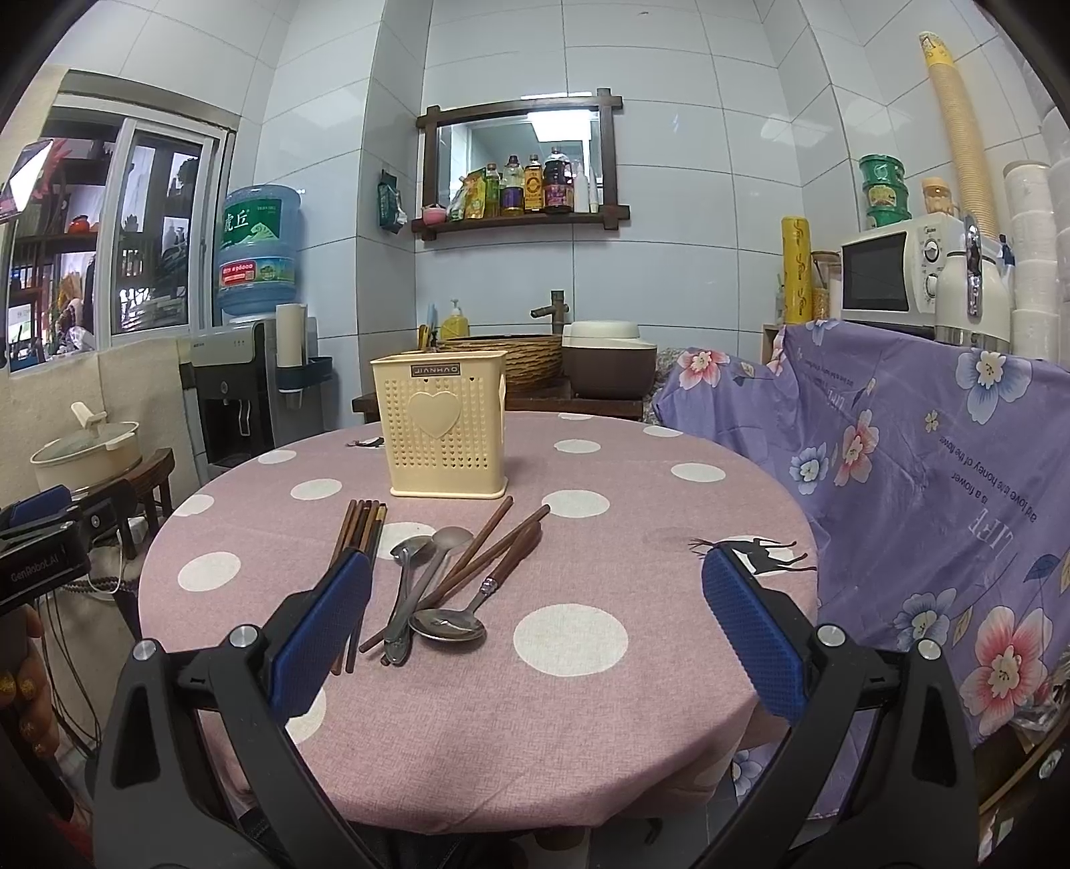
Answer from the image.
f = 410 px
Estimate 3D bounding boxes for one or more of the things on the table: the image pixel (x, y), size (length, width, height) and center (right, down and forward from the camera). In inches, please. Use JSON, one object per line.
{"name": "metal spoon", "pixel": [444, 625], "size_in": [5.9, 1.6, 0.7], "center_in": [-1.0, 4.3, 11.2]}

